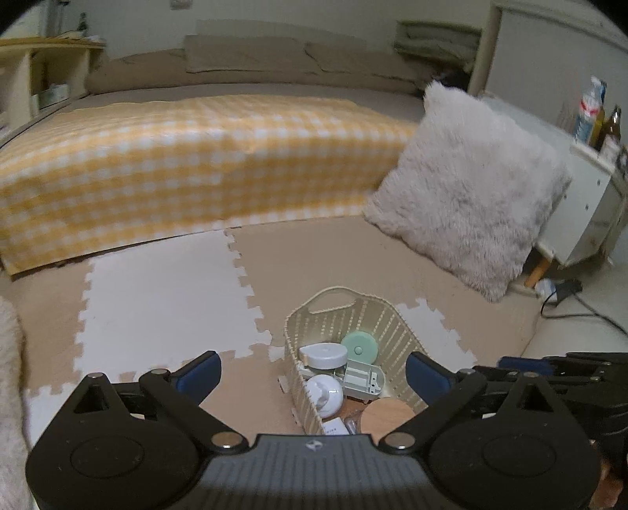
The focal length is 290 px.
Depth to the yellow checked cover at (196, 156), please. Roughly is fine.
Answer: The depth of the yellow checked cover at (196, 156) is 414 millimetres.
Depth of the fluffy pale pillow at (471, 184) from the viewer? Roughly is fine.
Answer: By my estimate, the fluffy pale pillow at (471, 184) is 463 millimetres from the camera.
Find the distance between the white round case at (323, 355) and the camera. Roughly is fine.
Answer: The depth at the white round case at (323, 355) is 329 millimetres.
